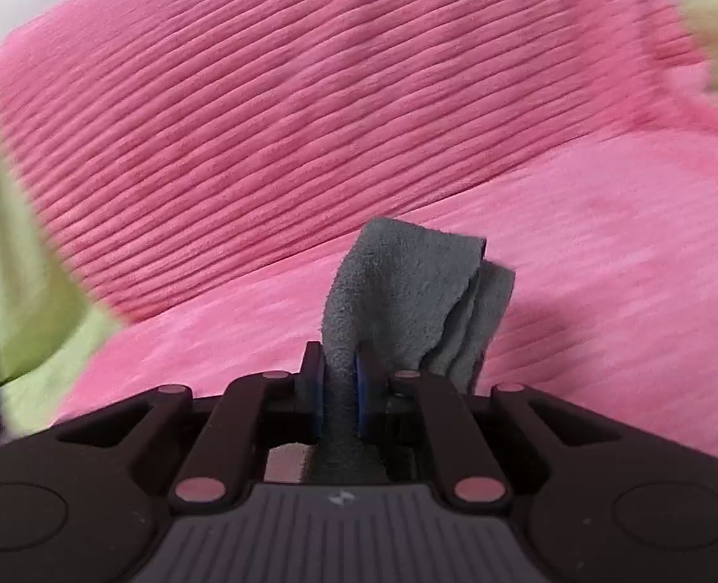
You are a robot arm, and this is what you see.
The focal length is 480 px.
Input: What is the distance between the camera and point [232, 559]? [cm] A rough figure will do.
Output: 5 centimeters
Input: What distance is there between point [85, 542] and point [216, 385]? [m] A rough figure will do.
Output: 0.34 meters
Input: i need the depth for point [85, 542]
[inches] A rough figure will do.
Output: 2 inches
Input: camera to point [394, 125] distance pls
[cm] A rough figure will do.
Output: 49 centimeters
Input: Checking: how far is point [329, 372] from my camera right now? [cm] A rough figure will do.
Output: 13 centimeters
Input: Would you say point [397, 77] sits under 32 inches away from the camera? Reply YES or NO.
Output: YES
